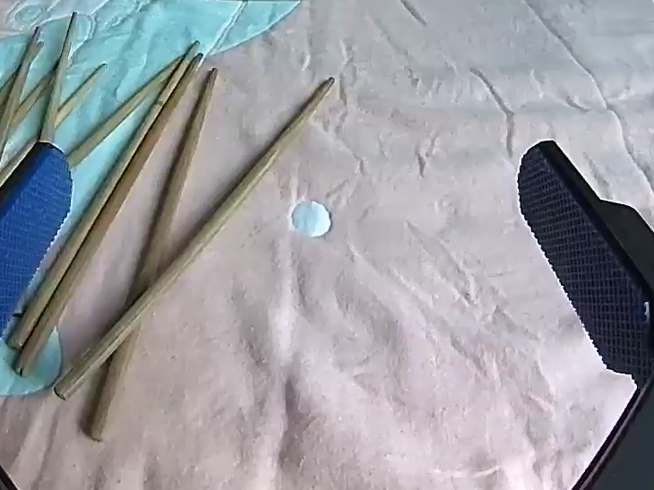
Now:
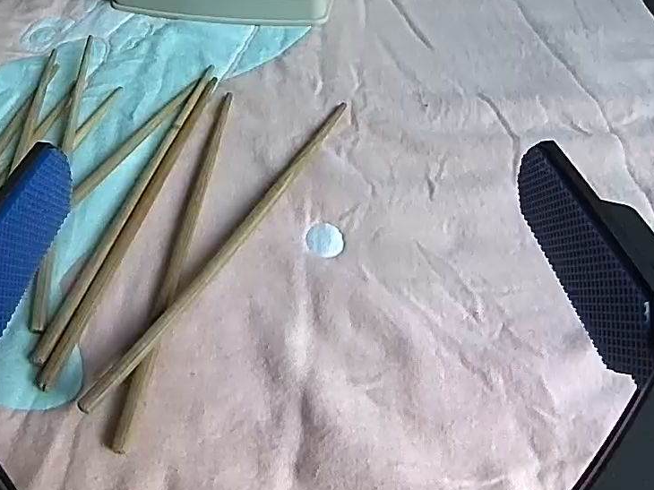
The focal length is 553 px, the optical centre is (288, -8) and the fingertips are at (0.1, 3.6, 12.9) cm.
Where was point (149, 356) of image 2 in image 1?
[128, 338]
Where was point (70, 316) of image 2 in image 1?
[49, 297]
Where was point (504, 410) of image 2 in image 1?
[498, 397]
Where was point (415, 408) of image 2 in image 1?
[404, 394]
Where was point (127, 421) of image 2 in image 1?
[105, 407]
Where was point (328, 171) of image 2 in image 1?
[316, 147]
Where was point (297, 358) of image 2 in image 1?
[282, 341]
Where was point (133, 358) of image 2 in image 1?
[111, 341]
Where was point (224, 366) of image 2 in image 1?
[207, 349]
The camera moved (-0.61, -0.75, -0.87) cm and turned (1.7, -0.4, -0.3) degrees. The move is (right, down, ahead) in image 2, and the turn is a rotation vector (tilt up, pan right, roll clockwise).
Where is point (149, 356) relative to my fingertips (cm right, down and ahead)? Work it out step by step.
Same point in image 1: (128, 338)
Lens distortion: too large to triangulate
Depth ≈ 19.7 cm
Right of the camera ≈ -6.1 cm
Down from the camera ≈ 15.8 cm
From the fingertips = (right, down, depth) − fingertips = (-6.1, 15.8, 19.7) − (0.1, 3.6, 12.9) = (-6.2, 12.2, 6.8) cm
If I closed now, would that point be between the fingertips? no
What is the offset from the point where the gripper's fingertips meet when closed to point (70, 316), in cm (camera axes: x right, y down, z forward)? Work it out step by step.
Same point in image 1: (49, 297)
Lens distortion: too large to triangulate
Depth ≈ 21.2 cm
Right of the camera ≈ -10.2 cm
Down from the camera ≈ 15.2 cm
From the fingertips = (right, down, depth) − fingertips = (-10.2, 15.2, 21.2) − (0.1, 3.6, 12.9) = (-10.3, 11.6, 8.3) cm
If I closed now, would that point be between the fingertips? no
